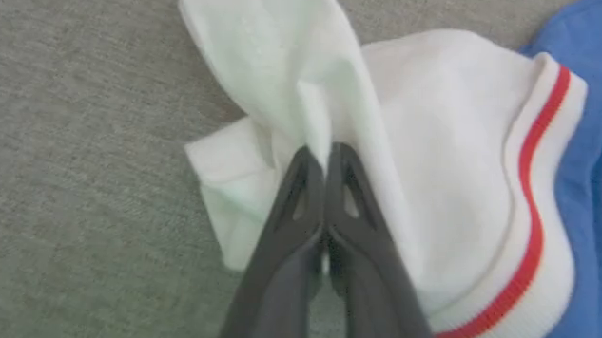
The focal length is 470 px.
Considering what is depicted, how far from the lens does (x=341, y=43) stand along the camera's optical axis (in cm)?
10.0

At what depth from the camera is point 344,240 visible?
7.9cm

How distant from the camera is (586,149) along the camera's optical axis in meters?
0.136

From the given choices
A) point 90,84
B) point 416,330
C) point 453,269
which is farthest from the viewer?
point 90,84

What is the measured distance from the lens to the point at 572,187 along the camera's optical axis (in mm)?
132

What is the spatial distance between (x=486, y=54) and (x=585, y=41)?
82 millimetres

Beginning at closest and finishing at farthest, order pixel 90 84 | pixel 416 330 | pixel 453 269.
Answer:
pixel 416 330 < pixel 453 269 < pixel 90 84

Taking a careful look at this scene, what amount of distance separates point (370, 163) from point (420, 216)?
0.018 m

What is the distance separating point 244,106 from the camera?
115 millimetres

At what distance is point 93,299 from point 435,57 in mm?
104

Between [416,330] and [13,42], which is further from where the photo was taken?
[13,42]

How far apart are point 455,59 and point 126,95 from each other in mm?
90

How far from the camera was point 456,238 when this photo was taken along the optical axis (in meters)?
0.104

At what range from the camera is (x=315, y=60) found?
10.2 cm

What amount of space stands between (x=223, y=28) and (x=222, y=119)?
27 mm

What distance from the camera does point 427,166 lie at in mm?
109

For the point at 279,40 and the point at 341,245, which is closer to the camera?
the point at 341,245

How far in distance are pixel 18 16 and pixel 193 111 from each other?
0.054 meters

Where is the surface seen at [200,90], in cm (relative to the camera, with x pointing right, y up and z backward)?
(-2.8, 2.2, -13.0)

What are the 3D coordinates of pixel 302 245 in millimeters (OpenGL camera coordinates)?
(0, -12, -77)

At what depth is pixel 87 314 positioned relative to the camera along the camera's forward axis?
109mm

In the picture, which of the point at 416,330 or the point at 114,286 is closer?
the point at 416,330

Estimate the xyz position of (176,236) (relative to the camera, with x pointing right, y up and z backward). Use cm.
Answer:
(-3.1, -1.7, -11.8)
